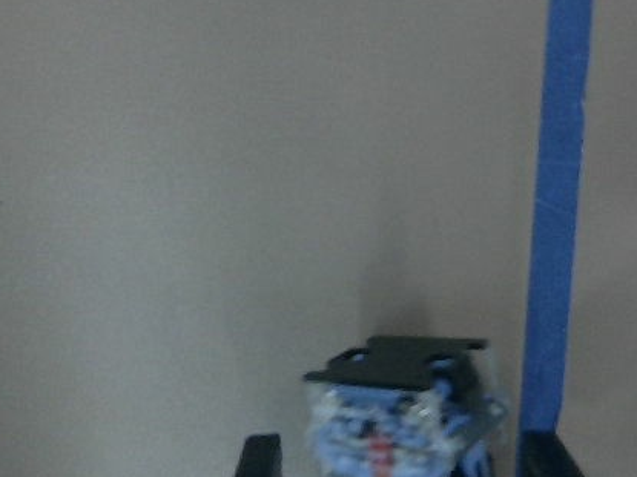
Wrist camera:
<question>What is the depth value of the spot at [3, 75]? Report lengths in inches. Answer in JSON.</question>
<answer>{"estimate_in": 7.8}</answer>
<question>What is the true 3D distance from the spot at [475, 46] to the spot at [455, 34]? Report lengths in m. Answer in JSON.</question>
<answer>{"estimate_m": 0.006}</answer>
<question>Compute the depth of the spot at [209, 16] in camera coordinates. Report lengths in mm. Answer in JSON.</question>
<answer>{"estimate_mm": 180}</answer>
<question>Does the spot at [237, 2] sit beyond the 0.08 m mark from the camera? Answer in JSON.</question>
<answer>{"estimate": true}</answer>
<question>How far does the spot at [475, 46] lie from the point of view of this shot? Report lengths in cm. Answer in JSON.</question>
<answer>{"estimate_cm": 16.5}</answer>
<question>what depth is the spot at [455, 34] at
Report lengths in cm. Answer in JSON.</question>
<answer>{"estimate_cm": 16.6}</answer>
